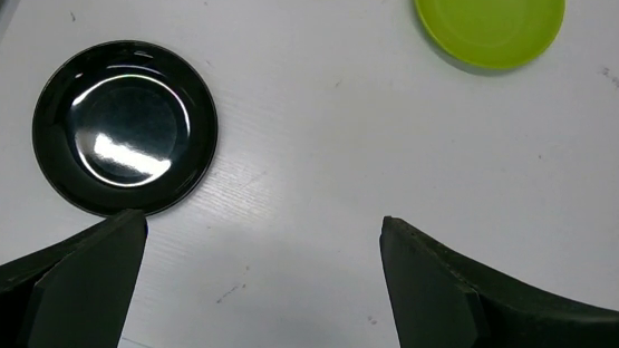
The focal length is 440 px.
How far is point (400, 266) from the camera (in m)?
0.124
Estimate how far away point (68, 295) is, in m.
0.097
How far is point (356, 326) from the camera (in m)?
0.377
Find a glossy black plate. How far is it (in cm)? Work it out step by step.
Pixel: (125, 123)
Edges: (32, 128), (216, 128)
Apparent size = 216 - 32 = 184 px
Physical size: about 14.8 cm
Depth = focal length * physical size / apparent size = 440 * 14.8 / 184 = 35.4 cm
